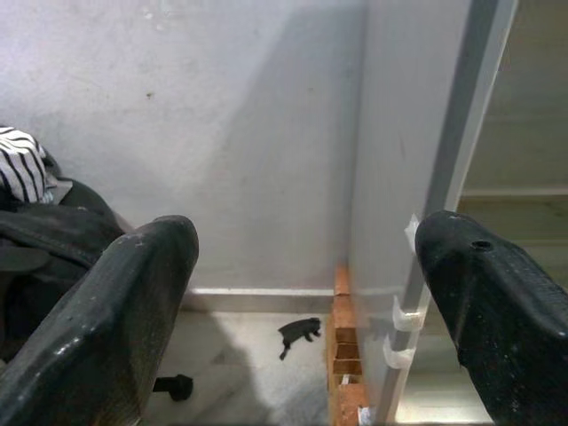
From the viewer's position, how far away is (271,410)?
85.0cm

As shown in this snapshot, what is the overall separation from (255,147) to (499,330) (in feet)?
2.452

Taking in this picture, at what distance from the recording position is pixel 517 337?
63 mm

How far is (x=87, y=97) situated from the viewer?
738mm

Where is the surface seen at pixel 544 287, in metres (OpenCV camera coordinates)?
(0.045, 0.013, 0.063)

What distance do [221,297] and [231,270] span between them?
103 mm

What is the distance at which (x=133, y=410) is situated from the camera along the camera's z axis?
0.069 metres

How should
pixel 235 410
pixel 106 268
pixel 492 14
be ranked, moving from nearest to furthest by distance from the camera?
pixel 106 268 < pixel 492 14 < pixel 235 410

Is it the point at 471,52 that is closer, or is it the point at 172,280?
the point at 172,280

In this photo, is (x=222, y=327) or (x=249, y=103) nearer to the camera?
(x=249, y=103)

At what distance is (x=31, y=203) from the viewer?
673 mm

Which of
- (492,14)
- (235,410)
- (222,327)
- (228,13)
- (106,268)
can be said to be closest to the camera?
(106,268)

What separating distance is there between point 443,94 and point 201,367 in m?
0.905

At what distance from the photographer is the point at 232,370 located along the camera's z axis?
933 millimetres

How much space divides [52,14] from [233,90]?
0.347m

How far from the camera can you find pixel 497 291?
0.067 m

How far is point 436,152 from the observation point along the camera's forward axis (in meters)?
0.287

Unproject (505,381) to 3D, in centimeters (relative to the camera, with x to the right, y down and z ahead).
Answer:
(4.0, 3.1, 6.7)

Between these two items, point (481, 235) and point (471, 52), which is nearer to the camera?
point (481, 235)

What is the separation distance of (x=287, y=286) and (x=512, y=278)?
0.971 metres

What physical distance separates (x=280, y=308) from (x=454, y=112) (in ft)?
2.855

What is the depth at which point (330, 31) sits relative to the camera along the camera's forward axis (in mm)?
644

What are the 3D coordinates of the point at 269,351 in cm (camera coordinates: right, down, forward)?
(-4.8, 36.7, 96.5)
